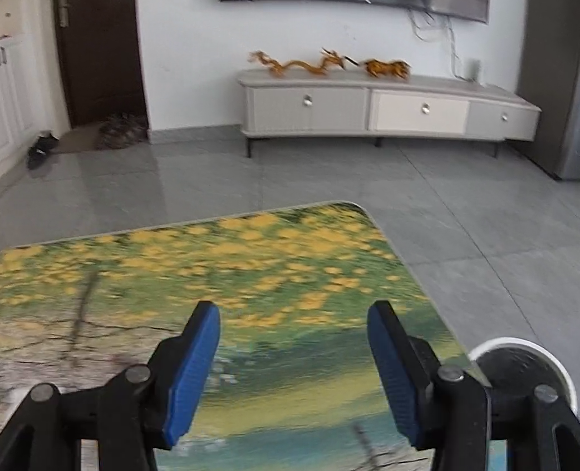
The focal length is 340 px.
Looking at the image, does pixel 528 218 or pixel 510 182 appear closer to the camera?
pixel 528 218

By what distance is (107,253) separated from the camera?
417mm

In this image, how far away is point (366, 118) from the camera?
1.643 meters

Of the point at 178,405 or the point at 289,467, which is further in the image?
the point at 289,467

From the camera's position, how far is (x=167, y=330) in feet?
1.055

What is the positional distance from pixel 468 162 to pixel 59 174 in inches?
94.33

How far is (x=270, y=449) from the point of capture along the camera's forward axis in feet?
0.745

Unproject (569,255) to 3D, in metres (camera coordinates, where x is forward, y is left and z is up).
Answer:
(1.079, -1.171, -0.102)

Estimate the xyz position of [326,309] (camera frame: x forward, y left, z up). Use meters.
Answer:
(0.345, -0.037, -0.076)

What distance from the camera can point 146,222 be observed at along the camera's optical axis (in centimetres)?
127.2

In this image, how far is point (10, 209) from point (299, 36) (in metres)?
1.830

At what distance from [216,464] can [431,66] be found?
2131 millimetres

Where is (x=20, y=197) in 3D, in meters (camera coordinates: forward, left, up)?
(1.469, 1.514, 0.189)

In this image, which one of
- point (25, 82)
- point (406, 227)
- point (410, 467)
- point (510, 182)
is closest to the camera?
point (410, 467)

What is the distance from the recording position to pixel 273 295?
0.364 m

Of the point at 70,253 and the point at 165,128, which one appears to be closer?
the point at 70,253

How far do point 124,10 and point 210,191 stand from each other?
1.719 metres

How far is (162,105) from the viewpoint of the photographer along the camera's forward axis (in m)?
1.812

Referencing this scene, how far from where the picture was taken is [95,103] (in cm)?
227.2

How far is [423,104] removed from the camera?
1.609 m

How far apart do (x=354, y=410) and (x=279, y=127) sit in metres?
1.544

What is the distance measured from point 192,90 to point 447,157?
1.517 m

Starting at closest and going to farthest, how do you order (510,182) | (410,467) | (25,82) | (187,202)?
(410,467)
(187,202)
(510,182)
(25,82)
